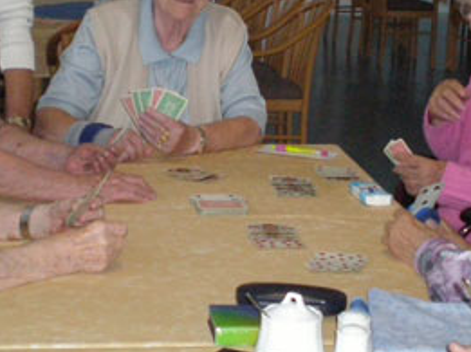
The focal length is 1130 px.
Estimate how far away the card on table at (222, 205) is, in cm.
265.4
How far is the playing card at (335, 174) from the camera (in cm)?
307.0
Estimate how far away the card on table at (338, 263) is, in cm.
226.4
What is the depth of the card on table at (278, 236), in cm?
243.8
